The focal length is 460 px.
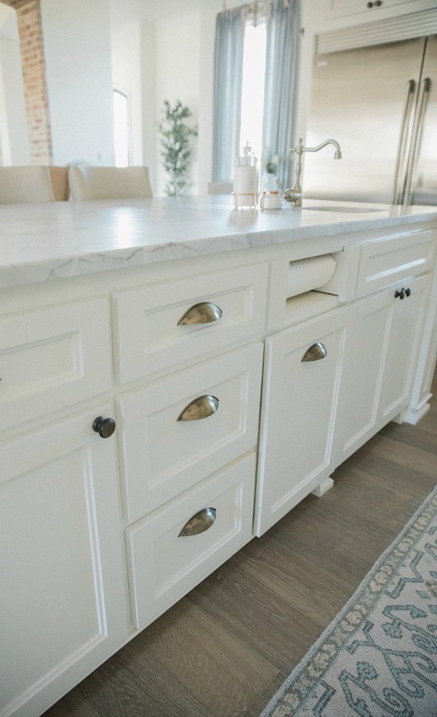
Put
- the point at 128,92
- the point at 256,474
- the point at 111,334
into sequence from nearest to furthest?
1. the point at 111,334
2. the point at 256,474
3. the point at 128,92

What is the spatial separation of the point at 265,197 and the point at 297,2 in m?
3.76

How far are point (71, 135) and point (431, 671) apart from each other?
4923 mm

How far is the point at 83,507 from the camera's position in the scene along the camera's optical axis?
0.75 metres

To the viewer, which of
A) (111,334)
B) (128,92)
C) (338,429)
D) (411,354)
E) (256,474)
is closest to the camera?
(111,334)

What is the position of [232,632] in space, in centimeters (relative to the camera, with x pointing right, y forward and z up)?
(3, 106, -63)

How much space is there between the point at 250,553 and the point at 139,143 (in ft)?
20.1

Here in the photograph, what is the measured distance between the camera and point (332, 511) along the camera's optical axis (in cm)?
148

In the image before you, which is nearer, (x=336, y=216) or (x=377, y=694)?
(x=377, y=694)

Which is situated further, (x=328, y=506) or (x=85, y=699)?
(x=328, y=506)

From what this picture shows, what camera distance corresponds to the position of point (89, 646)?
0.85 metres

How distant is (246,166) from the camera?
4.68 ft

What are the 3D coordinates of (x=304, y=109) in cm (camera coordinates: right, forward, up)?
(78, 422, 227)

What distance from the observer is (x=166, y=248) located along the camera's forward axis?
0.73 meters

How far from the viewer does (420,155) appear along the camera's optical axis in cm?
272

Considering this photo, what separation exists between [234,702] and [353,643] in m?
0.30

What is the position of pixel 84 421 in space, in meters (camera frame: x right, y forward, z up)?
(-0.20, 0.70, -0.10)

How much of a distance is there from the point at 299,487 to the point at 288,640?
0.41m

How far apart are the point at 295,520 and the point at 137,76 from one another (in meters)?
6.17

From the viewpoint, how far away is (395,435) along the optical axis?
1.94 m

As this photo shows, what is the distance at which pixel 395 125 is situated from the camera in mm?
2764

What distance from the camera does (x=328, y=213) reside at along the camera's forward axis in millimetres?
1506

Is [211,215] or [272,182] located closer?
[211,215]
